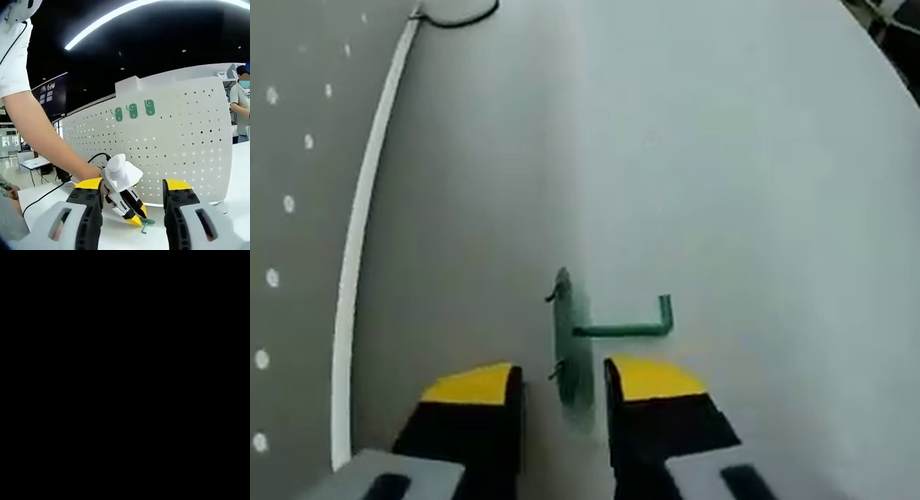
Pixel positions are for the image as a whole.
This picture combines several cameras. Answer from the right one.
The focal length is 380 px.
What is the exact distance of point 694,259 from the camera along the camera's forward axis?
0.15 meters

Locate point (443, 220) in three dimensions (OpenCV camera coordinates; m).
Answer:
(-0.059, -0.011, 0.151)

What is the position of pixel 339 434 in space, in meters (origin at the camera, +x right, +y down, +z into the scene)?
(-0.089, 0.075, 0.111)

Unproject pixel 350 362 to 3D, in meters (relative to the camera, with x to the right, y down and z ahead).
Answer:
(-0.090, 0.048, 0.126)

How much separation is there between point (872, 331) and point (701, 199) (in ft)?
0.34

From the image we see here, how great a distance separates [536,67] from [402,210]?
4.04 inches

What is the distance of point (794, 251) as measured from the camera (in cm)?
14.8

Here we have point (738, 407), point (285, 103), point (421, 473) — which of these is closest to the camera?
point (421, 473)

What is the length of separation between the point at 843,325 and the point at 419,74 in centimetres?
24.8

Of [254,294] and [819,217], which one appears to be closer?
[254,294]

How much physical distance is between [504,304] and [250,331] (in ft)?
0.29

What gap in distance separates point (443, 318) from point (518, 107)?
10.6cm

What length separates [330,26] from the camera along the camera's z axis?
0.11m

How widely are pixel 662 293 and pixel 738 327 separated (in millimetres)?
33

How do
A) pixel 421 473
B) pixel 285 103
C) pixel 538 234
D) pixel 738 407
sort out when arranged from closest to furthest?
pixel 421 473 < pixel 285 103 < pixel 738 407 < pixel 538 234

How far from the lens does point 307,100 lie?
0.10 m

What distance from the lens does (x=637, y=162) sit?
0.16 metres

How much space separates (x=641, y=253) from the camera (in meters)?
0.15

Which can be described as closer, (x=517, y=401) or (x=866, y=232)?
(x=517, y=401)

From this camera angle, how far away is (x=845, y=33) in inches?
8.38

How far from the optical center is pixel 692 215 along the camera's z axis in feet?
0.51

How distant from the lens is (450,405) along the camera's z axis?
87 mm

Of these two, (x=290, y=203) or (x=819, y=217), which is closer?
(x=290, y=203)
